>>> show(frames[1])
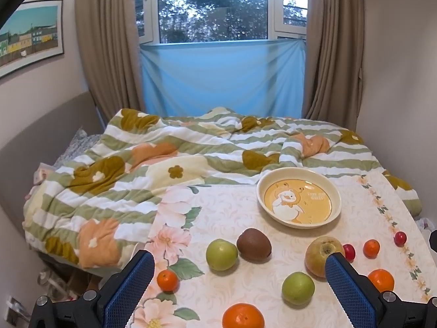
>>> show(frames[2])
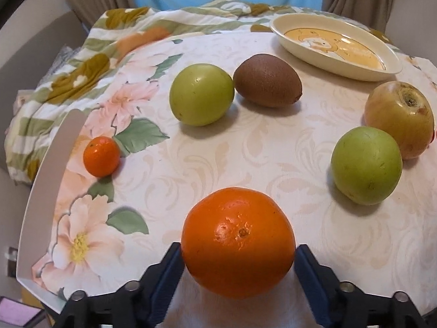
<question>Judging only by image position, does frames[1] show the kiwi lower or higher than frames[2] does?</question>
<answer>Lower</answer>
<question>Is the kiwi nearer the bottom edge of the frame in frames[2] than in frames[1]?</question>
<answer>No</answer>
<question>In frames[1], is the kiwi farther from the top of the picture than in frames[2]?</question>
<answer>Yes</answer>
